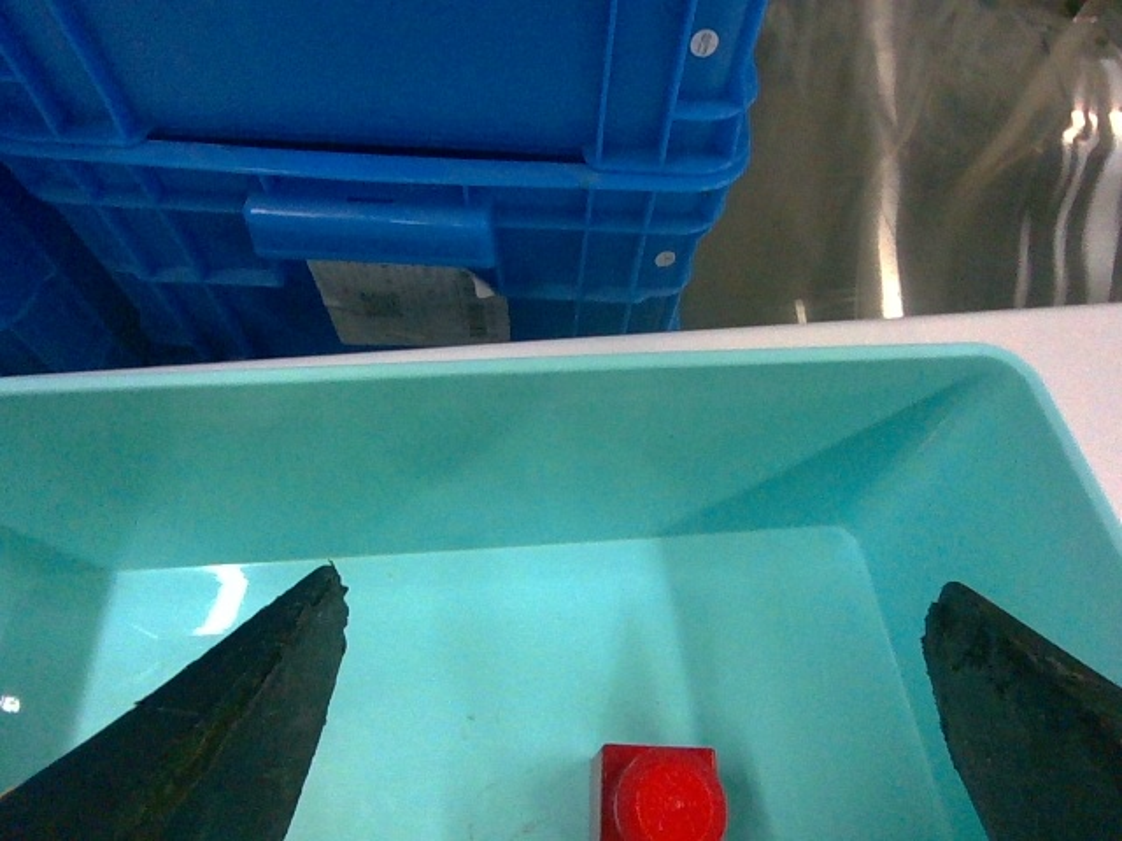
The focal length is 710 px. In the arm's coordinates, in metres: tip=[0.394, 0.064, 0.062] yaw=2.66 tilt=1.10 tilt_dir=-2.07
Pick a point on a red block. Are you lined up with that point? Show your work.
Red block: pixel (663, 794)
Spot straight below the gripper: (586, 755)
Offset right in the picture ≈ 0.014 m
Offset up in the picture ≈ -0.016 m
Picture right, in the arm's axes = (cos(yaw), sin(yaw)) = (cos(2.66), sin(2.66)) = (-0.886, 0.463)
Picture up, in the arm's axes = (-sin(yaw), cos(yaw)) = (-0.463, -0.886)
Move = offset right · picture right + offset up · picture up = 0.014 · (-0.886, 0.463) + (-0.016) · (-0.463, -0.886) = (-0.005, 0.021) m
New position = tip + move = (0.394, 0.064) + (-0.005, 0.021) = (0.389, 0.085) m
Distance to move = √((-0.005)² + 0.021²) = 0.022 m
Lined up (within 0.02 m)? 0.022 ≥ 0.02, so no
